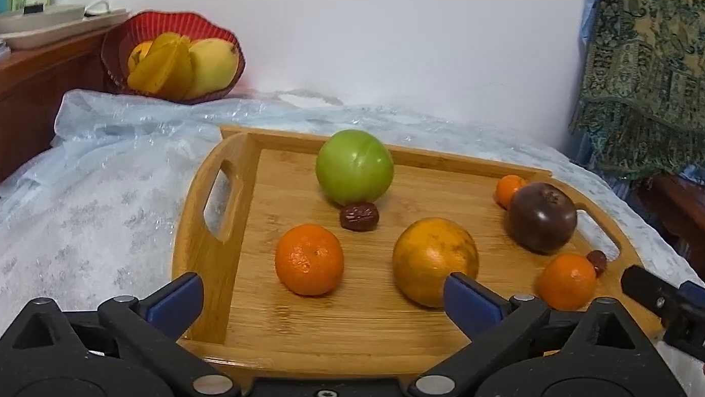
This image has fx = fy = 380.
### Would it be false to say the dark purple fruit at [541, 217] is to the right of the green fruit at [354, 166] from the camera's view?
no

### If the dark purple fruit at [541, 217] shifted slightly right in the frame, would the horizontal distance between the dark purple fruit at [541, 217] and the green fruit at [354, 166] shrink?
no

